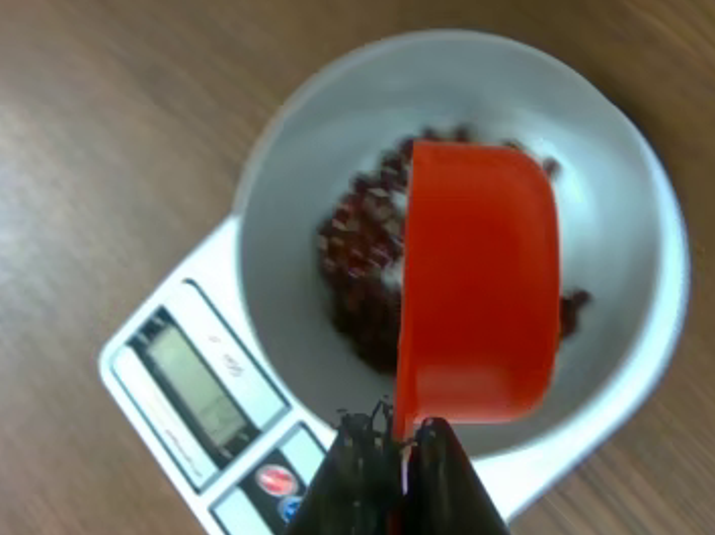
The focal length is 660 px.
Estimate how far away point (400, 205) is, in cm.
22.8
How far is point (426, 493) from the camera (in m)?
0.070
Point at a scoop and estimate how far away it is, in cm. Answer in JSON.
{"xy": [483, 284], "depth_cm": 12.8}
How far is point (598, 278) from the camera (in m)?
0.210
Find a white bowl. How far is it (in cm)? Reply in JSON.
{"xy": [438, 80], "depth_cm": 20.8}
